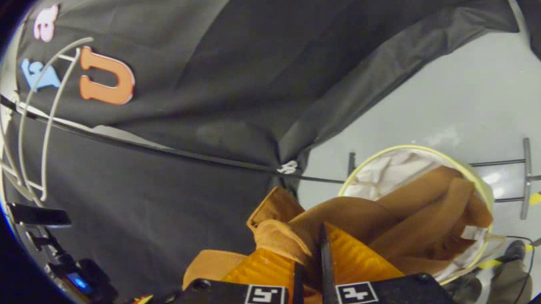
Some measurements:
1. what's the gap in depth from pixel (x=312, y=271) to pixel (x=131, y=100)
603 millimetres.
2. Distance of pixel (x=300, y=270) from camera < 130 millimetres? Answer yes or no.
Yes.
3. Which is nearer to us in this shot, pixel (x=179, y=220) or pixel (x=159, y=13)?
Pixel (x=159, y=13).
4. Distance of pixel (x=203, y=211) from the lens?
1167 millimetres.
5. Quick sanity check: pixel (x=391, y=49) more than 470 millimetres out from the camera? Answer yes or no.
Yes.
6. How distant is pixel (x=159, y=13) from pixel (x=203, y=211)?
1108 millimetres.
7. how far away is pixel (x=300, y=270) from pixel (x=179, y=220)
1239 millimetres.
